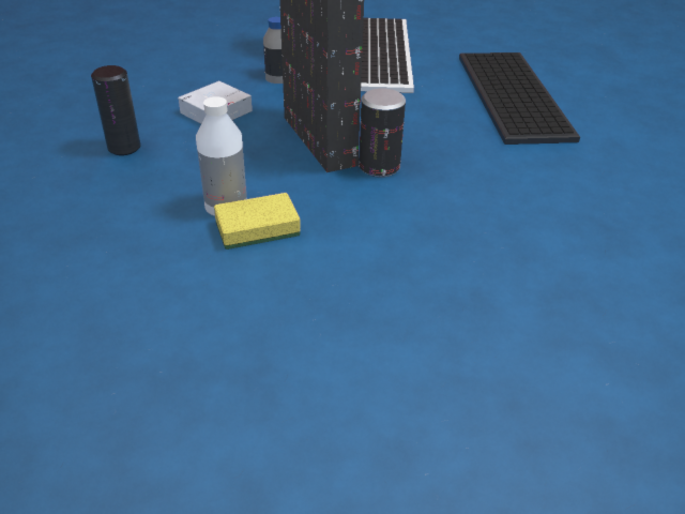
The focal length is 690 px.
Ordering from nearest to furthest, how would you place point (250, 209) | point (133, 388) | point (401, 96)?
point (133, 388)
point (250, 209)
point (401, 96)

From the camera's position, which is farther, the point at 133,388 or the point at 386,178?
the point at 386,178

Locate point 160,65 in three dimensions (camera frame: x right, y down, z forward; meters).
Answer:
(-0.368, -0.385, 1.382)

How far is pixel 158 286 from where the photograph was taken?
86.4 cm

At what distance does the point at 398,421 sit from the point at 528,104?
74.7 cm

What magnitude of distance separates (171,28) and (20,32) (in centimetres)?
32.5

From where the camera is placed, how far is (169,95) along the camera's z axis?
4.196ft

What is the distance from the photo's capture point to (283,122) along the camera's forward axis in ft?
3.955

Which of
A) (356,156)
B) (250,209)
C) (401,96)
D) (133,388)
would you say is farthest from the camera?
(356,156)

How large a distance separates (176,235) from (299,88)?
32.9cm

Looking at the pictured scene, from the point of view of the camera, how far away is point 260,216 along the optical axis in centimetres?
93.4

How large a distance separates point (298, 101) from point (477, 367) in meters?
0.567

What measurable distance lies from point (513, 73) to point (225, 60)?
1.906 ft

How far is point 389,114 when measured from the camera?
1000 mm

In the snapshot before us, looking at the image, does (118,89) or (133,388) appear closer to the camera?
(133,388)

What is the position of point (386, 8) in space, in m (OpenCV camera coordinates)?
(0.108, -0.605, 1.667)

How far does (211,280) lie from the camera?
2.873 feet

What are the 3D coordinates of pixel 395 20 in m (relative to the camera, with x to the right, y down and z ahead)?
(0.120, -0.535, 1.554)

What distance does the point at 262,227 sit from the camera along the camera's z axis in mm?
921

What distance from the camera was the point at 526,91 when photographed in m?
1.286

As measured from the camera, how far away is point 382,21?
1547mm

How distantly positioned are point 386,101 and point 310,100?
12.9 cm
